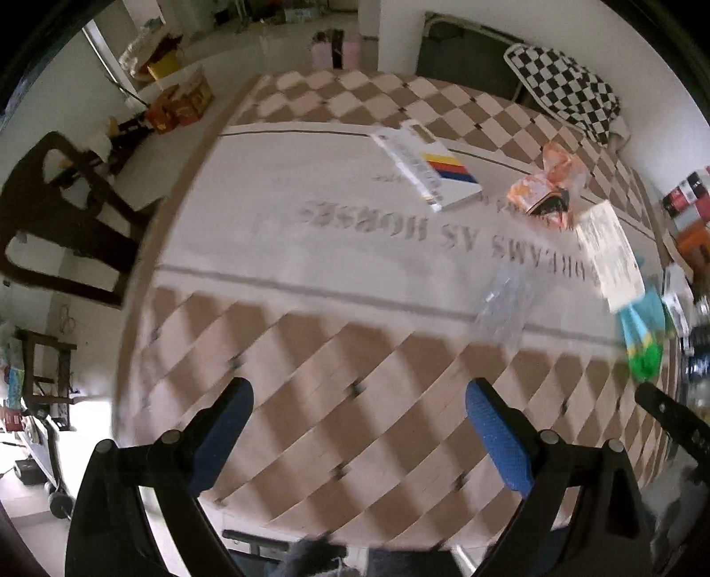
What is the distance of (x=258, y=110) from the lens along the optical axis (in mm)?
361

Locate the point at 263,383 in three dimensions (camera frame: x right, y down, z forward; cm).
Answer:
(-9.4, 7.8, 25.1)

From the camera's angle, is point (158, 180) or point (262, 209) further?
point (158, 180)

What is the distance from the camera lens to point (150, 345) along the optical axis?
0.256 metres

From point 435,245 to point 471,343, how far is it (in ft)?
0.373

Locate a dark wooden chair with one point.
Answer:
[53,213]

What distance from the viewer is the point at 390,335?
26.5 cm

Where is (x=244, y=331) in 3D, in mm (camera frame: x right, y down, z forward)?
(-118, 28, 264)

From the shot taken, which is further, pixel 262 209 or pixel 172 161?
pixel 172 161

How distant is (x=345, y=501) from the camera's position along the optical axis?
221mm

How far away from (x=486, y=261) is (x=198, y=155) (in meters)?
0.447

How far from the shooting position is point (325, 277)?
280 mm

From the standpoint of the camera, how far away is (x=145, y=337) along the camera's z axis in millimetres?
258

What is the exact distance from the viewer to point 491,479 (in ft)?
0.740

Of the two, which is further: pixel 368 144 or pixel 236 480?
pixel 368 144

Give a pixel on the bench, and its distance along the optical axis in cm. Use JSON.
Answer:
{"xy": [310, 363], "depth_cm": 25.7}

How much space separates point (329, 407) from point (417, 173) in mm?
295

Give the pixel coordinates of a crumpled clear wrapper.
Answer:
(502, 307)

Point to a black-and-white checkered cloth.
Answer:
(563, 89)

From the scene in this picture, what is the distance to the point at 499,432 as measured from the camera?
0.083 m

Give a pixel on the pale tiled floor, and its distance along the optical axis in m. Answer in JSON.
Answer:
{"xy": [146, 168], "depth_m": 1.252}

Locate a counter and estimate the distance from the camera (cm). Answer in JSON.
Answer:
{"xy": [337, 355], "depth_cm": 26.0}

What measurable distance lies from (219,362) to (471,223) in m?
0.327
